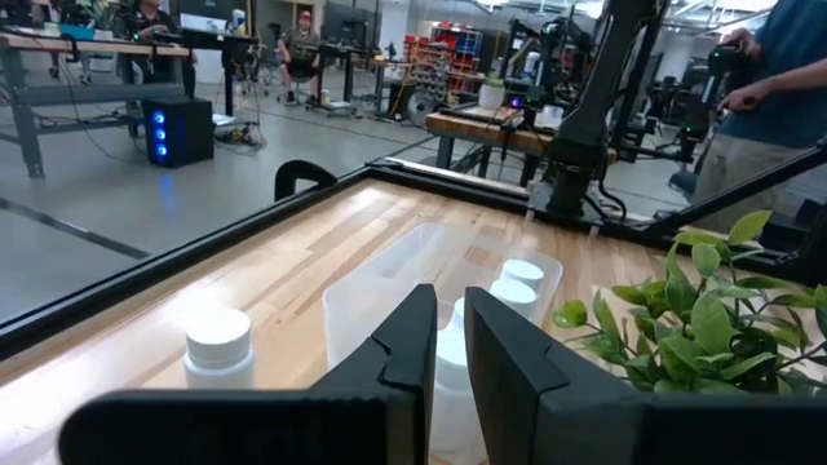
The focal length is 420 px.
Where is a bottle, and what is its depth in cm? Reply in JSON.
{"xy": [220, 366], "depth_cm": 24.3}
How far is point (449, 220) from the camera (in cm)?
66.5
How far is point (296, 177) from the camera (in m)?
0.675
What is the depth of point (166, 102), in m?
3.079
